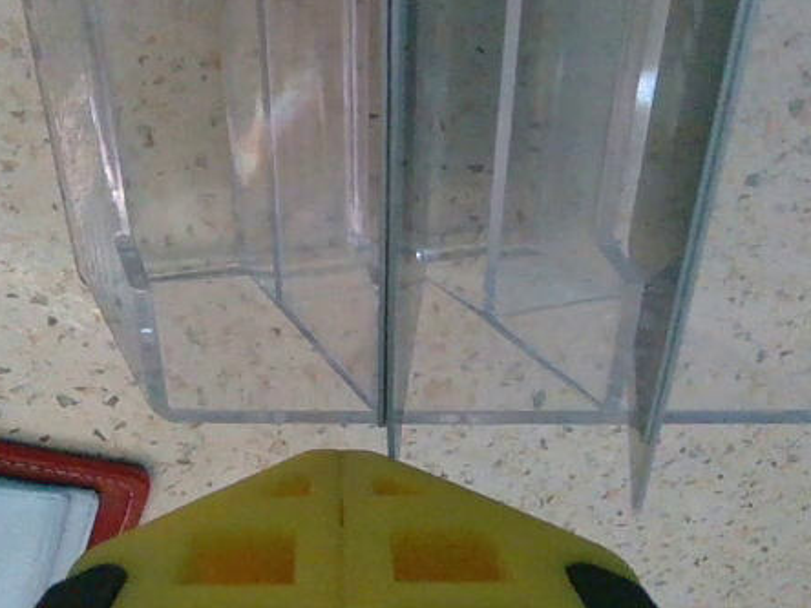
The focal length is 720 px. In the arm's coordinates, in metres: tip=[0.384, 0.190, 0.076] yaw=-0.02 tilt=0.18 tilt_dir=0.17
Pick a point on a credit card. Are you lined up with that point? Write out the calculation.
Credit card: at (388, 141)
Going straight down, the gripper lands at: (291, 279)
Offset right in the picture ≈ 0.019 m
Offset up in the picture ≈ 0.027 m
Picture right, in the arm's axes = (cos(yaw), sin(yaw)) = (cos(-0.02), sin(-0.02)) = (1.000, -0.020)
Picture up, in the arm's axes = (-sin(yaw), cos(yaw)) = (0.020, 1.000)
Move = offset right · picture right + offset up · picture up = 0.019 · (1.000, -0.020) + 0.027 · (0.020, 1.000) = (0.020, 0.027) m
Goal = tip + move = (0.384, 0.190) + (0.020, 0.027) = (0.404, 0.217) m
Length of the move = √(0.020² + 0.027²) = 0.034 m
Lined up (within 0.02 m)? 0.034 ≥ 0.02, so no
